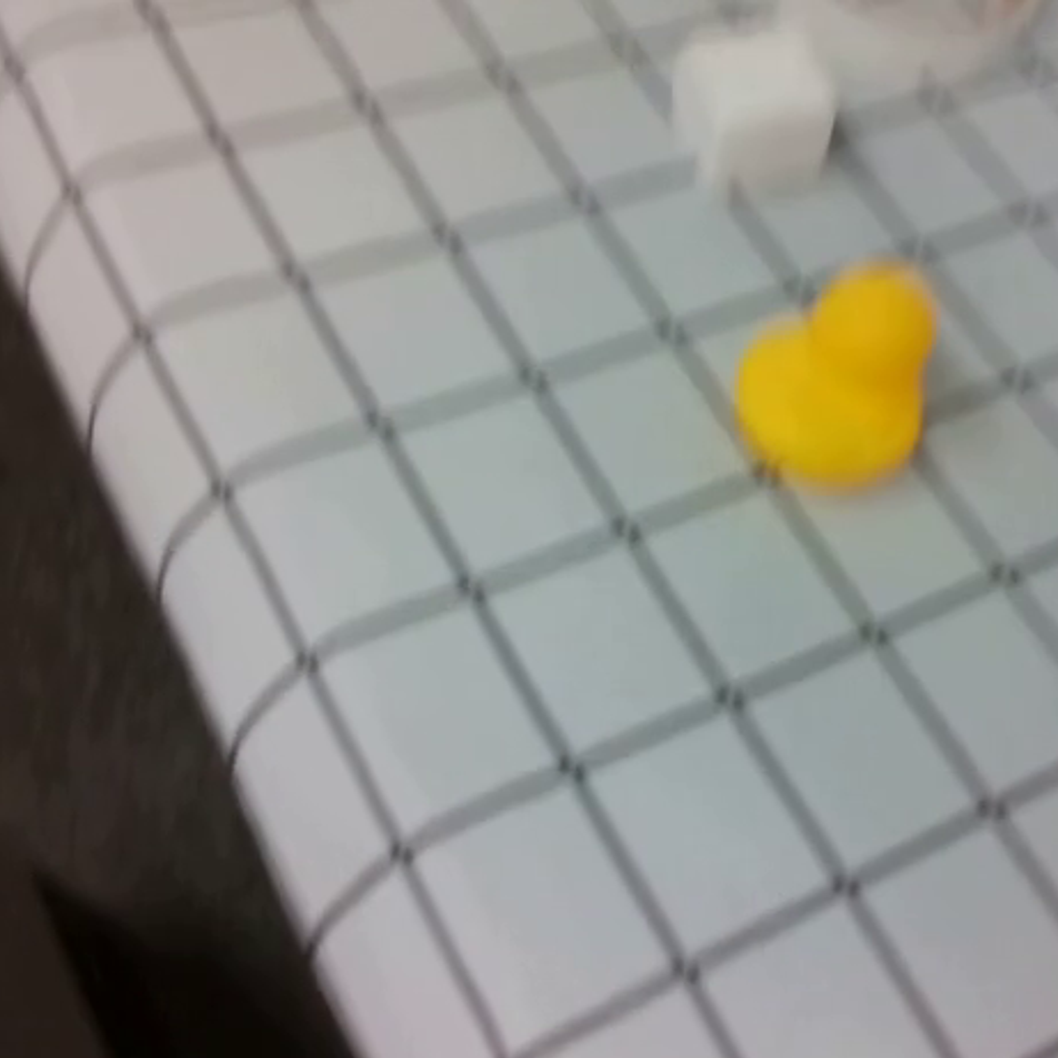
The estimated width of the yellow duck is 5 cm.
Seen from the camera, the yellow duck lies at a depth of 39 cm.
